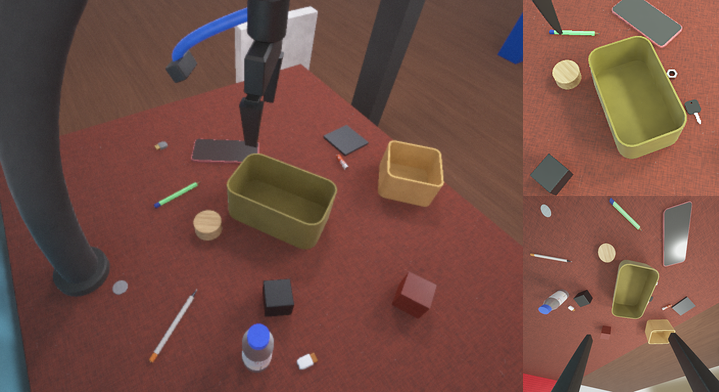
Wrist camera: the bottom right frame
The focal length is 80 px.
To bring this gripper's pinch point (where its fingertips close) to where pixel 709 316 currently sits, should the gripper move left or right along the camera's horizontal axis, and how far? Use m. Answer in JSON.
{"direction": "right", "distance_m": 1.643}

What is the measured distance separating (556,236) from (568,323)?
0.402 metres

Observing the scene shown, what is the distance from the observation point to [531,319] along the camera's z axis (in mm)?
423

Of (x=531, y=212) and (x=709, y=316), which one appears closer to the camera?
(x=531, y=212)

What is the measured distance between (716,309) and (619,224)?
2141 mm

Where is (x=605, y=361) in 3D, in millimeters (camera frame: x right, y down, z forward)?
(-125, 552, 672)

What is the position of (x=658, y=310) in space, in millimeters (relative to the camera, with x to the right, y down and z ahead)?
(188, 82, 413)

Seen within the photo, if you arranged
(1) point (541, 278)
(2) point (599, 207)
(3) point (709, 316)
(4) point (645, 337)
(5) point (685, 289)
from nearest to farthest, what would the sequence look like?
(2) point (599, 207) → (1) point (541, 278) → (5) point (685, 289) → (4) point (645, 337) → (3) point (709, 316)

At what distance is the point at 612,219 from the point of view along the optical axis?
23.8 cm

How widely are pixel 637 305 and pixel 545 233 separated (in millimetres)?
407

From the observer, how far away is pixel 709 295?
1.231 ft

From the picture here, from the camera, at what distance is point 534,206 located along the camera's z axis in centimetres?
22.1

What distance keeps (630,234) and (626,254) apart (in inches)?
2.31

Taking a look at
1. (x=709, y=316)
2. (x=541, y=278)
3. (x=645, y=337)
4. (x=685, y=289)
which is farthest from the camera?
(x=709, y=316)

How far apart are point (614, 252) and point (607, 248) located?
0.025 m

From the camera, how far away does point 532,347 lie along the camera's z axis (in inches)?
21.54

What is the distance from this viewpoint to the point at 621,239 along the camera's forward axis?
263 mm

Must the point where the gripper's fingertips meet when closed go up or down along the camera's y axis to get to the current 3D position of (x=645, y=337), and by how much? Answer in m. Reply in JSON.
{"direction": "down", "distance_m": 0.219}

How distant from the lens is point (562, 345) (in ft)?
1.788

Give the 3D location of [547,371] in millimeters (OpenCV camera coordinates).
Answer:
(-668, 710, 747)

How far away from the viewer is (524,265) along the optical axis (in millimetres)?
295

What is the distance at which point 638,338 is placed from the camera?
0.528 m

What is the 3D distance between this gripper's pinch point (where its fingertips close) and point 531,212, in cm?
40.1

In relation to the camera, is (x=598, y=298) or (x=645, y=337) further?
(x=645, y=337)

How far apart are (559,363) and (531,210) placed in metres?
0.944

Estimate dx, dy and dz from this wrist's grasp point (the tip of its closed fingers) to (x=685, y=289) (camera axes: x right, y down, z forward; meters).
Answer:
(0.268, -0.075, 0.251)
